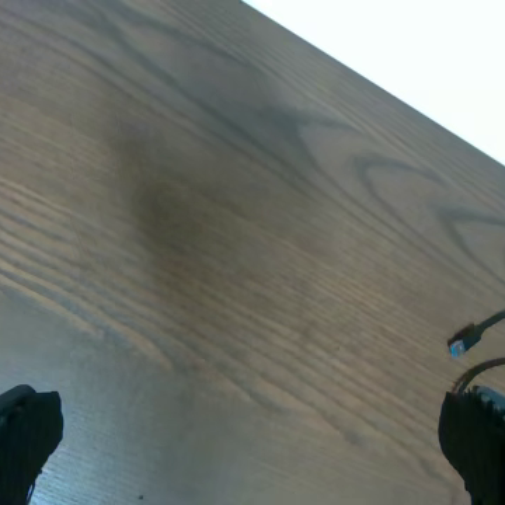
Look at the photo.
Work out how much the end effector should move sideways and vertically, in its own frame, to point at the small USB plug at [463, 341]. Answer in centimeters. 21.1 to the right and 20.7 down
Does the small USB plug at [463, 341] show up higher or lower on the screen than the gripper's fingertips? higher
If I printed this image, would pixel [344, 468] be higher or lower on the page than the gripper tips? lower
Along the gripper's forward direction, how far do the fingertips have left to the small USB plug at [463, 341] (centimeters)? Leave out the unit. 29.9
